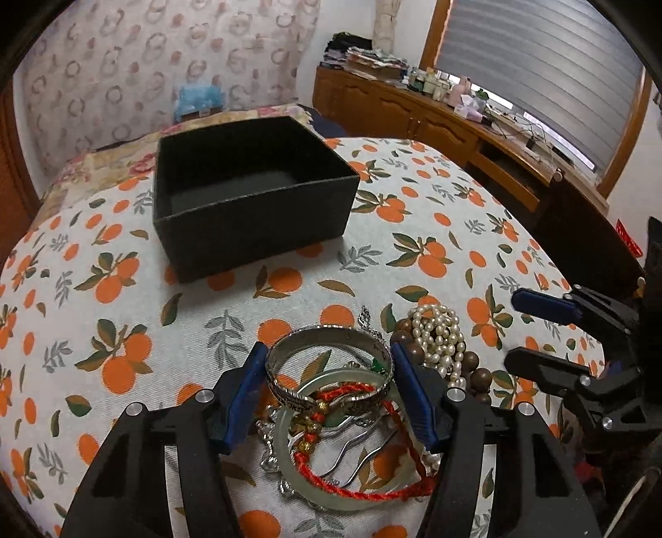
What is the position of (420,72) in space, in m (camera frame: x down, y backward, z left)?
(-1.481, -1.258, -0.638)

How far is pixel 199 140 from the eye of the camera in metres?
0.18

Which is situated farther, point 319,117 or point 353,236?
point 319,117

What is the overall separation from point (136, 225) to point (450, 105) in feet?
5.56

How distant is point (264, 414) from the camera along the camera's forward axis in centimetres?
11.2

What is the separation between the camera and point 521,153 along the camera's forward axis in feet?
2.94

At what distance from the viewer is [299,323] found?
15.0 cm

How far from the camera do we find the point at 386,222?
222 mm

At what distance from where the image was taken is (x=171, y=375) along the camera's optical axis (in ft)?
0.38

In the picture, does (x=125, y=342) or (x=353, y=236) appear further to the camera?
(x=353, y=236)

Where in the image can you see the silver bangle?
[327,368]

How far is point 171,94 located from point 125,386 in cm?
204.2

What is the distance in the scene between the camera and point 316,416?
0.348 ft

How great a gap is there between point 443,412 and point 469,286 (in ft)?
0.51

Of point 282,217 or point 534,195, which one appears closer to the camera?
point 282,217

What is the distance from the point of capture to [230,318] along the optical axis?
143 millimetres

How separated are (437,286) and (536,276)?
0.545ft

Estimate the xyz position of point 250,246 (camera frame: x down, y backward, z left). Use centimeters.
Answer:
(-2.2, -15.5, 5.1)
